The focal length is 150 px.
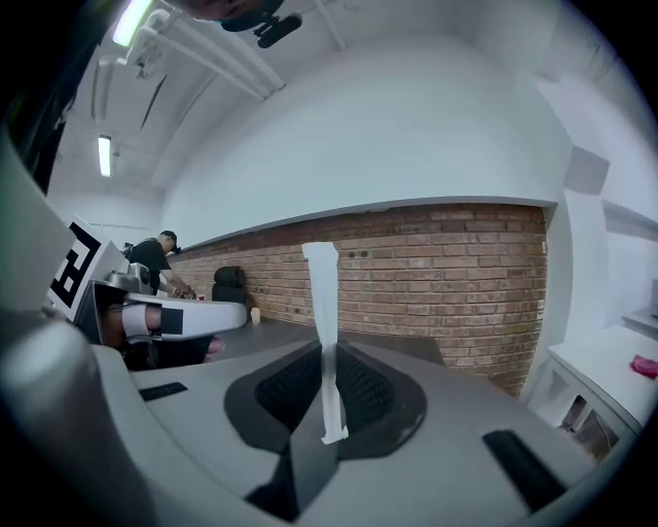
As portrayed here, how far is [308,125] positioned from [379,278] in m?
1.020

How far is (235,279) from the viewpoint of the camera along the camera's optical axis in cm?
107.0

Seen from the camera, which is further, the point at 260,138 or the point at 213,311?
the point at 260,138

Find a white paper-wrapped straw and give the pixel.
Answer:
(323, 329)

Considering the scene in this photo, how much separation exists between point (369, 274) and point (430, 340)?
44.4 cm

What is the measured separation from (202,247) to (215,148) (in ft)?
3.847

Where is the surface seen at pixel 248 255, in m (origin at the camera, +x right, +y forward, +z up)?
(-0.654, 1.179, 0.075)

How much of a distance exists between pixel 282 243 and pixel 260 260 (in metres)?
0.247

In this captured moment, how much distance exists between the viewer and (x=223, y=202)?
1.138m

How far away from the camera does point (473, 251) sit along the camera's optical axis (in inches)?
22.67

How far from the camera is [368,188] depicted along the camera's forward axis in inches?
25.62

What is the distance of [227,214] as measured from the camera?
3.620ft

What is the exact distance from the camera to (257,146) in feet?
3.173

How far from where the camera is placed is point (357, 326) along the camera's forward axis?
81.3 cm

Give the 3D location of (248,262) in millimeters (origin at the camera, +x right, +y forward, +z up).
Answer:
(-654, 1180, 16)

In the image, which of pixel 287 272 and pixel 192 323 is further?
pixel 287 272

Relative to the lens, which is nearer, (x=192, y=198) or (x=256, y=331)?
(x=256, y=331)

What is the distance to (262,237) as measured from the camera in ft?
3.620
